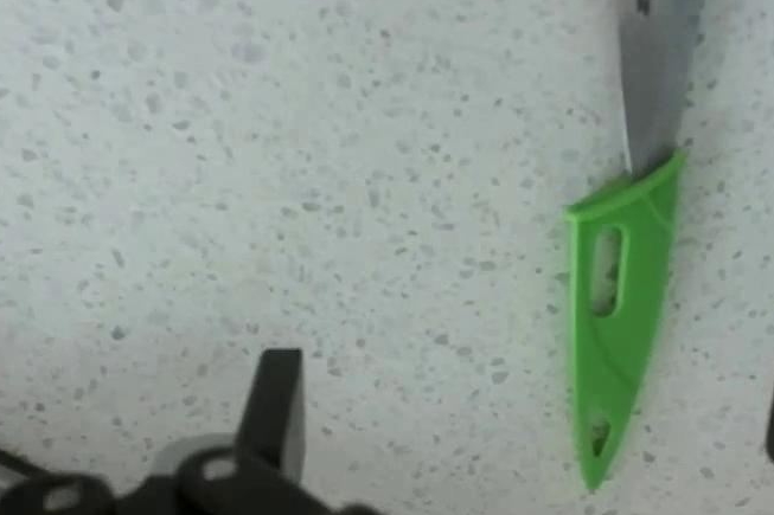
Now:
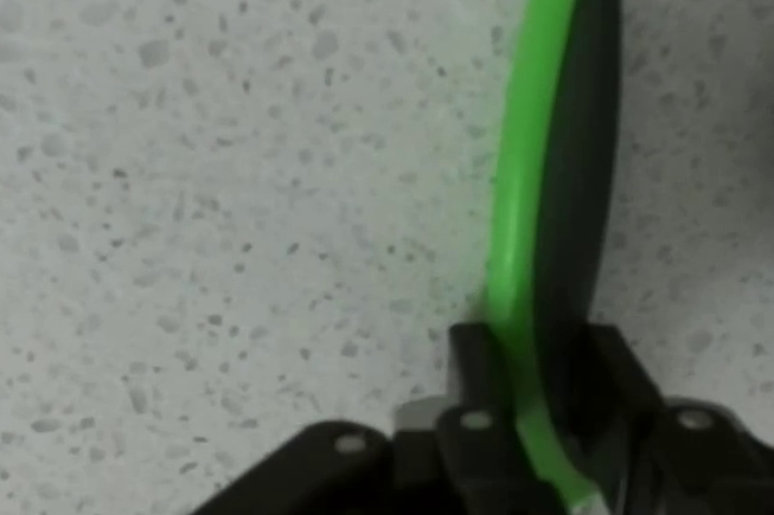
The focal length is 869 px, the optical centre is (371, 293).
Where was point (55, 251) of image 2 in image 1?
[334, 85]
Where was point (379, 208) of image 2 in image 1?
[566, 79]
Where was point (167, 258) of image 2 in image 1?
[409, 98]
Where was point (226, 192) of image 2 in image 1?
[457, 55]
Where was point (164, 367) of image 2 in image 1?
[395, 177]
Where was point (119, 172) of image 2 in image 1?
[384, 32]
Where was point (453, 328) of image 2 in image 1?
[606, 179]
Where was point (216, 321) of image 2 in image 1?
[435, 149]
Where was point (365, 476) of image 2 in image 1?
on the gripper
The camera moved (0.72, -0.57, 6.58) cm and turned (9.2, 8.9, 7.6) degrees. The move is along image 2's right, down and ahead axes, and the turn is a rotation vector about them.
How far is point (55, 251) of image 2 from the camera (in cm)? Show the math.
In image 1: (334, 85)
Lens distortion: small
Without the rotation = (334, 85) rotated by (-9.2, -8.9, -7.6) degrees = (181, 241)
Parallax in x = 181 - 55 = 126 px
Pixels from centre = 181 - 371 = -190 px
Depth = (focal length · move right - pixels from centre · move ahead) / parallax = (869 · 0.72 - (-190) · 6.58) / 126 = (625.68 - (-1250.2)) / 126 = 1875.88 / 126 = 14.9 cm
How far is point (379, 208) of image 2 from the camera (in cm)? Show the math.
In image 1: (566, 79)
Lens distortion: small
Without the rotation = (566, 79) rotated by (-9.2, -8.9, -7.6) degrees = (405, 211)
Parallax in x = 405 - 379 = 26 px
Pixels from centre = 405 - 371 = 34 px
Depth = (focal length · move right - pixels from centre · move ahead) / parallax = (869 · 0.72 - 34 · 6.58) / 26 = (625.68 - 223.72) / 26 = 401.96 / 26 = 15.5 cm
